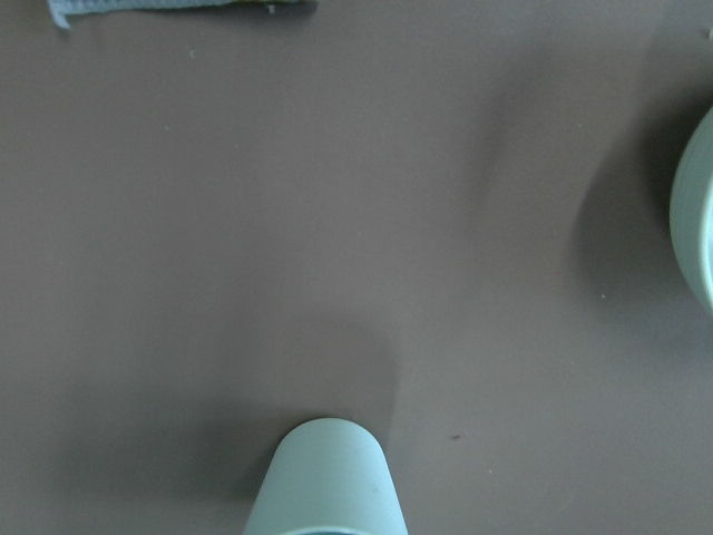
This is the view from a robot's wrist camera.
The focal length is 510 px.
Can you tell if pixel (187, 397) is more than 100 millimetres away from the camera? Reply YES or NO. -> YES
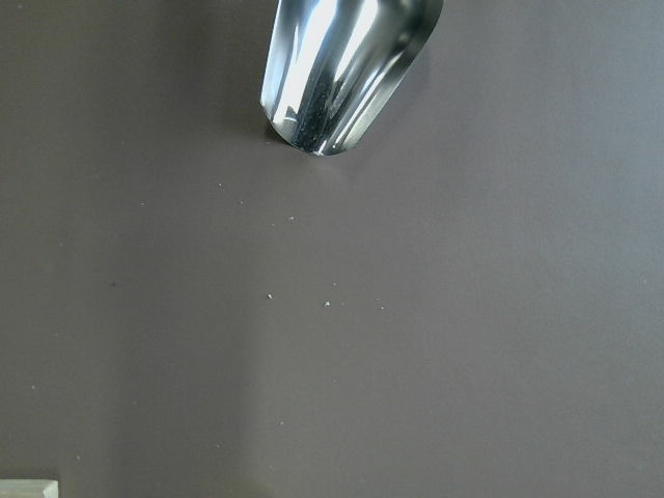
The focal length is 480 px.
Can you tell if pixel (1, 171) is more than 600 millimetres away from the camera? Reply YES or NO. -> NO
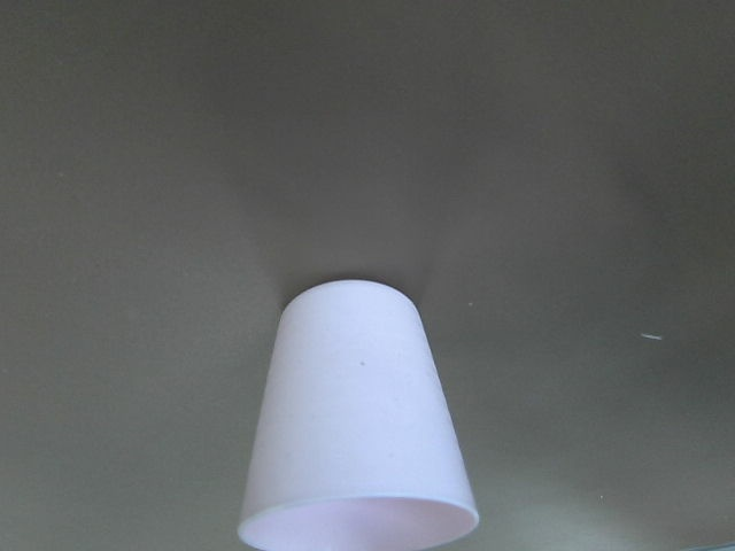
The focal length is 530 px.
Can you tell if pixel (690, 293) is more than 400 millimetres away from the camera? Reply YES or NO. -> NO
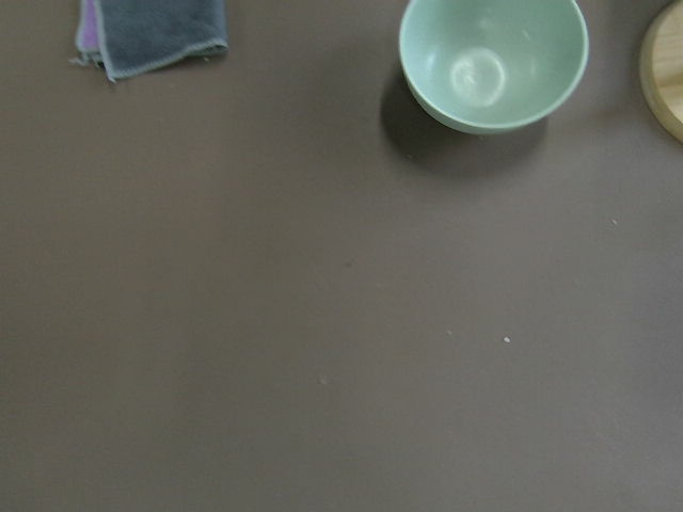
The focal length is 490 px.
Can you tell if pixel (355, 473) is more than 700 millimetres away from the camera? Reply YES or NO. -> NO
